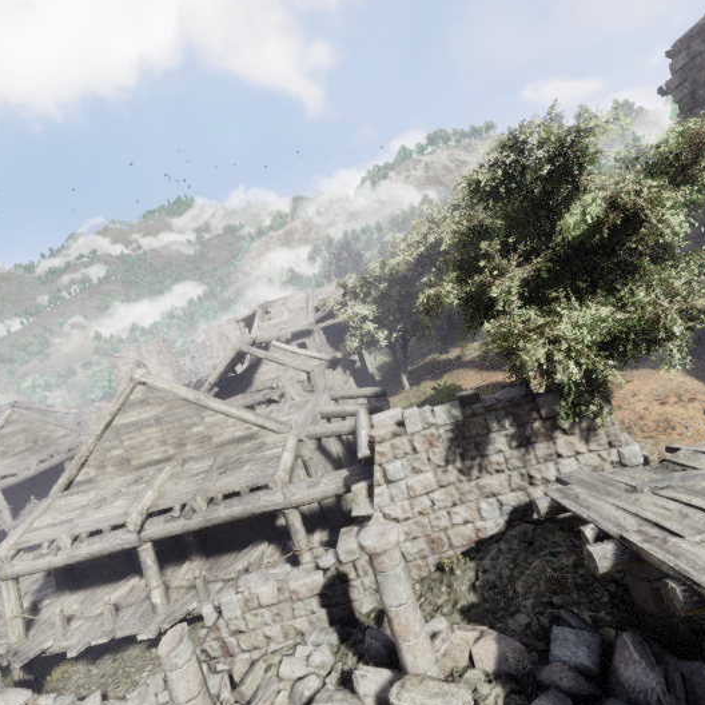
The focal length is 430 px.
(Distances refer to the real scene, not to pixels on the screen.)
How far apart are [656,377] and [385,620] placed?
10584 mm

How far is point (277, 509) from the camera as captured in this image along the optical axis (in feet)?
37.2

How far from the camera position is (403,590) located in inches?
251

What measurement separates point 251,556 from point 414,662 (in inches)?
252

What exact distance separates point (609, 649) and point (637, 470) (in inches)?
98.8

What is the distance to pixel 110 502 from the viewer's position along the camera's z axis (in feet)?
42.5

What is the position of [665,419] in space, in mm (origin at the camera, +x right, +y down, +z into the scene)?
(7811, 1652, 11176)

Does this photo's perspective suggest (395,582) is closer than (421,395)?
Yes

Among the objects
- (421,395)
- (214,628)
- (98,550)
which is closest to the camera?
(214,628)

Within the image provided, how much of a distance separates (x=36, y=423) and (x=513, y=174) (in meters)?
33.2

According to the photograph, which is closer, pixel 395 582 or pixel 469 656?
pixel 395 582

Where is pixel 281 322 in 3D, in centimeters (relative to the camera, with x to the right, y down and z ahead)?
(-549, -234, 3218)

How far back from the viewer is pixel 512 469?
887 cm

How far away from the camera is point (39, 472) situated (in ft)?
84.2

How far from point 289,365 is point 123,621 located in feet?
42.7

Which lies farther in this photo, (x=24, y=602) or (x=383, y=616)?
(x=24, y=602)

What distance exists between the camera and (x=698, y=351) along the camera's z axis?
50.0 feet

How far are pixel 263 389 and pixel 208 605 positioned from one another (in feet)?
52.5

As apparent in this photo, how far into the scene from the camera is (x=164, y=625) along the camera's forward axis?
11.0m

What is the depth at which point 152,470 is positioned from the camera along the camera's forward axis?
1373 centimetres

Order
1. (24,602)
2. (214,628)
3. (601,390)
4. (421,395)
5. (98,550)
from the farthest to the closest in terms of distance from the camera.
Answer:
(421,395) > (24,602) > (98,550) > (214,628) > (601,390)

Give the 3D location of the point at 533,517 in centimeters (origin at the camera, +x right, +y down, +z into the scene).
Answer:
(359, 327, 893)

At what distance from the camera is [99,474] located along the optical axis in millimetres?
14355
